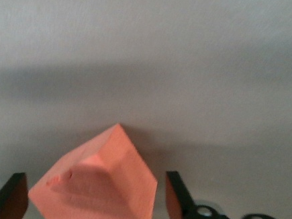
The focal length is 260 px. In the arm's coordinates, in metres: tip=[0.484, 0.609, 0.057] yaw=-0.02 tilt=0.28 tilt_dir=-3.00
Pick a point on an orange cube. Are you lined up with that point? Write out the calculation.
Orange cube: at (98, 193)
Going straight down, the gripper lands at: (96, 178)
Offset right in the picture ≈ 0.005 m
Offset up in the picture ≈ -0.003 m
Picture right, in the arm's axes = (cos(yaw), sin(yaw)) = (cos(-0.02), sin(-0.02)) = (1.000, -0.020)
Picture up, in the arm's axes = (-sin(yaw), cos(yaw)) = (0.020, 1.000)
Move = offset right × picture right + offset up × picture up = 0.005 × (1.000, -0.020) + (-0.003) × (0.020, 1.000) = (0.005, -0.003) m
Goal = tip + move = (0.484, 0.609) + (0.005, -0.003) = (0.489, 0.606) m
Length of the move = √(0.005² + (-0.003)²) = 0.006 m
Lined up (within 0.02 m)? 0.006 < 0.02, so yes
